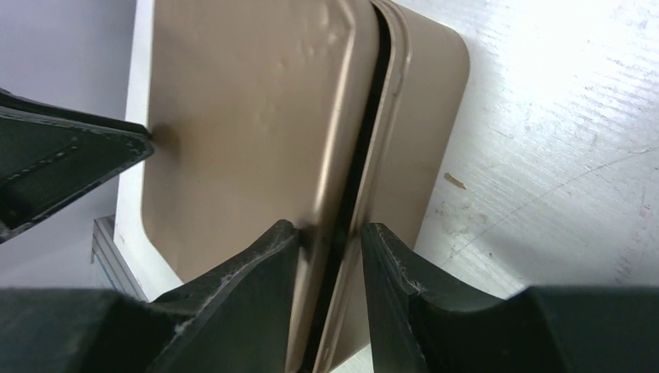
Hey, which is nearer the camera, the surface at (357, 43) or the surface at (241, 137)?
The surface at (357, 43).
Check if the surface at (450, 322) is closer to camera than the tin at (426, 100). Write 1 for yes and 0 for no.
1
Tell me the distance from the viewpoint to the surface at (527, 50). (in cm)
About 14.9 centimeters.
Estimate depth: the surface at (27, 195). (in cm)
About 18.8 centimeters.
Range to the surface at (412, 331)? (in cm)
About 6.1 centimeters.
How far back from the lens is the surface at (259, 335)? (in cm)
About 8.0 centimeters.
